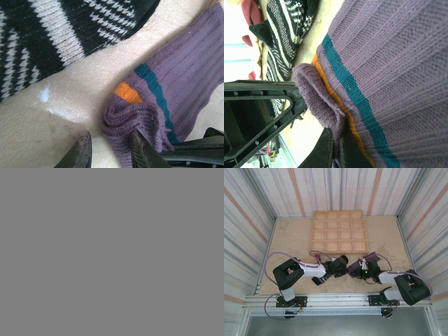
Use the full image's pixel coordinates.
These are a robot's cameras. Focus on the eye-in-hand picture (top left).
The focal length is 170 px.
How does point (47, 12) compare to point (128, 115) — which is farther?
point (128, 115)

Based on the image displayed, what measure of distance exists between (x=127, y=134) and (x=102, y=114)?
19mm

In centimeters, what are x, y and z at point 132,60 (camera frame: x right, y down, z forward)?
(1.3, -1.5, 10.7)

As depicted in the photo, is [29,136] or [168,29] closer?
[29,136]

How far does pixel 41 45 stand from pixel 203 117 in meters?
0.205

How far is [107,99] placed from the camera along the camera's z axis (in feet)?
0.329

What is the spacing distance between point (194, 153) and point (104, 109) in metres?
0.069

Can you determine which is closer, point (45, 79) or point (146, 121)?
point (45, 79)

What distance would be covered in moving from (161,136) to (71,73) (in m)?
0.072

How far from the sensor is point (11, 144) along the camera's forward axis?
0.071 m

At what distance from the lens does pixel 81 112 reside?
0.297 ft

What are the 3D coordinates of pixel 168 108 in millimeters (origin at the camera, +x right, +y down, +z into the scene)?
(45, 19, 133)

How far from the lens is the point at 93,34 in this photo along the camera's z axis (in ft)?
0.235

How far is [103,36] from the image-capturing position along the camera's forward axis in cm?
7.5

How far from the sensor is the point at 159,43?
0.395ft

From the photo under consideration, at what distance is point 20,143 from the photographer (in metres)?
0.074

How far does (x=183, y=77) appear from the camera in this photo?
0.451 ft
